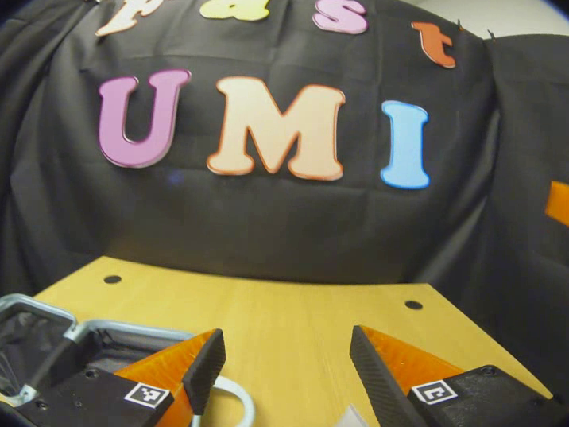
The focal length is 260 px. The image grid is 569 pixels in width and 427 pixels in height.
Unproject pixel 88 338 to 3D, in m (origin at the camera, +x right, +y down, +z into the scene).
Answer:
(-0.324, 0.227, 0.274)

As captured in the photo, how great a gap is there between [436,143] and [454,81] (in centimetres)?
31.3

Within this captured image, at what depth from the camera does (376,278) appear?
73.3 centimetres

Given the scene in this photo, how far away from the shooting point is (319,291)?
62.6cm

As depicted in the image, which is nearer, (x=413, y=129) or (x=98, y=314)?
(x=98, y=314)

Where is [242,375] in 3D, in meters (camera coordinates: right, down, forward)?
(-0.066, 0.287, 0.319)

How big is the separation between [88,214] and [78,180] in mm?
129

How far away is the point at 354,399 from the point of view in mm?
269

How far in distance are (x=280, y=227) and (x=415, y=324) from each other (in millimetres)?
441

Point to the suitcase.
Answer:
[17,330]

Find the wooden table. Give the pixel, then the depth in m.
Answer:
(286,330), 0.454 m

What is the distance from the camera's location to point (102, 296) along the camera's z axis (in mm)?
463

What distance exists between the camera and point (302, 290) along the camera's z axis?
629 millimetres

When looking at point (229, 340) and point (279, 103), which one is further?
point (279, 103)

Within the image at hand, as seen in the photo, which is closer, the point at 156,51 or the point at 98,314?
the point at 98,314

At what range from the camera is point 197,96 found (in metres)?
0.57

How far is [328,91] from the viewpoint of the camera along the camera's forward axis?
59.4 cm

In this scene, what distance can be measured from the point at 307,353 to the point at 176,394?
0.39 m

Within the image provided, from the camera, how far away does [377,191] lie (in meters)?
0.66
